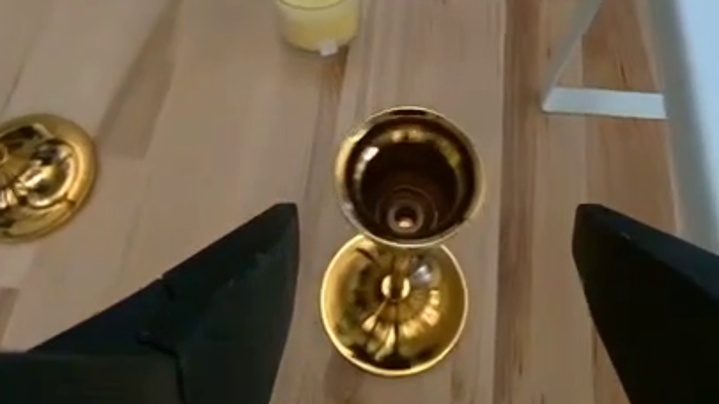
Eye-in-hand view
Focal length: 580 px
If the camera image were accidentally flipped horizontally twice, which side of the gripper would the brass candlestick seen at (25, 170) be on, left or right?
left
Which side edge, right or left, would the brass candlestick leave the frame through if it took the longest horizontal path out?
right
